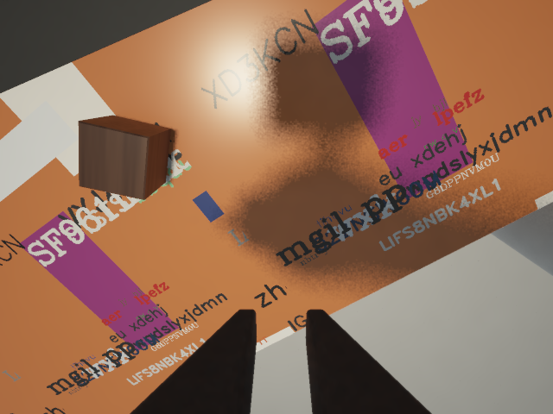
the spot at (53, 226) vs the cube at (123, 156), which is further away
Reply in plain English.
The spot at (53, 226) is further away.
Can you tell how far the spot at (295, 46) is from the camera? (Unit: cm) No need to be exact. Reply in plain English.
The depth is 14 cm.
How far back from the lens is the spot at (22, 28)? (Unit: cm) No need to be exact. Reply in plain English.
I'd estimate 14 cm.
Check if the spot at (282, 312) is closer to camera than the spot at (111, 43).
Nope
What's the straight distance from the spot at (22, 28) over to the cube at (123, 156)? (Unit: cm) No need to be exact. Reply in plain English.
Around 8 cm, point to point.
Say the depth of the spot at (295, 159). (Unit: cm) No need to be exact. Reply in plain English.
Depth: 16 cm.
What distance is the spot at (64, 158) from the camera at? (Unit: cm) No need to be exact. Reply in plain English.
About 16 cm.
